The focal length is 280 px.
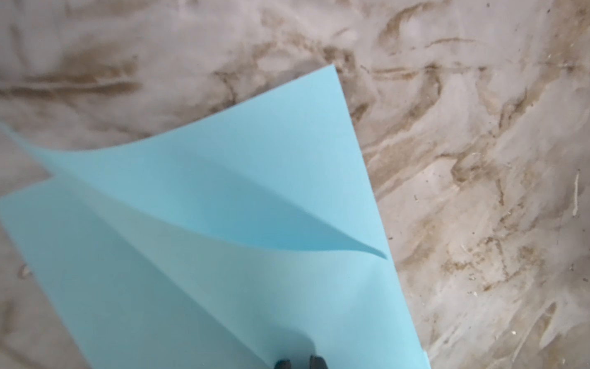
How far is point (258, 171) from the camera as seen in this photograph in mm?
87

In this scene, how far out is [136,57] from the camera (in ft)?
0.259

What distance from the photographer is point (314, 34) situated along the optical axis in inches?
3.62

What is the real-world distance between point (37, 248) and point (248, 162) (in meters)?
0.059

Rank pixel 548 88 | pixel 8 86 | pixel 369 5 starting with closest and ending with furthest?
pixel 8 86 < pixel 369 5 < pixel 548 88

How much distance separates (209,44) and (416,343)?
0.121 meters

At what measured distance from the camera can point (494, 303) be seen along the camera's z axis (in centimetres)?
11.4

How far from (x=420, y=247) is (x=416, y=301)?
20 millimetres

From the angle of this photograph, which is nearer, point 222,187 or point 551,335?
point 222,187

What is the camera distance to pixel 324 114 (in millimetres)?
93

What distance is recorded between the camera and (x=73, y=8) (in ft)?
0.247

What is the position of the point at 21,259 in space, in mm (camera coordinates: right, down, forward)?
(-71, 18, 72)

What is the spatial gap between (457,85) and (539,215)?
67 mm

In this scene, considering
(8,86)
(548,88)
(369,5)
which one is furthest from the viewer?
(548,88)

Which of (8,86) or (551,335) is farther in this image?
(551,335)

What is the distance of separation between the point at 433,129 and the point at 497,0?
0.051m

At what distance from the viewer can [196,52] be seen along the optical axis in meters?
0.083

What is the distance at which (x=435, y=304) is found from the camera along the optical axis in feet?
0.349

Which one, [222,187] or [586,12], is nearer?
[222,187]

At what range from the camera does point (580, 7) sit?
0.400 feet

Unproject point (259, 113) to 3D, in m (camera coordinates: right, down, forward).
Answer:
(-0.011, -0.019, 0.087)

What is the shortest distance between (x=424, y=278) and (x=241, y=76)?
0.306 ft

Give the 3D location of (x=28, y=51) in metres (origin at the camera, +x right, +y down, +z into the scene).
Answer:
(-0.065, -0.030, 0.073)
